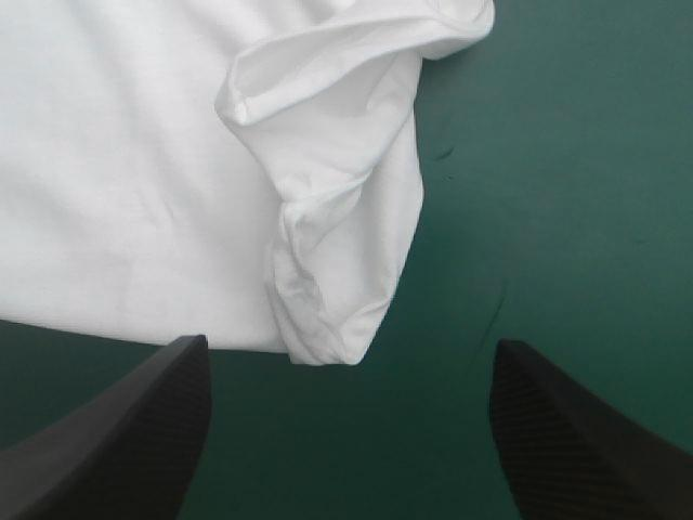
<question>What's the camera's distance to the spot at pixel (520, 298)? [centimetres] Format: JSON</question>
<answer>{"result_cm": 22.9}</answer>
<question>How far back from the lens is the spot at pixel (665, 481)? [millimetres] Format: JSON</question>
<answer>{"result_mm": 69}</answer>
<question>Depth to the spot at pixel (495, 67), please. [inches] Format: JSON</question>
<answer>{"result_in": 8.4}</answer>
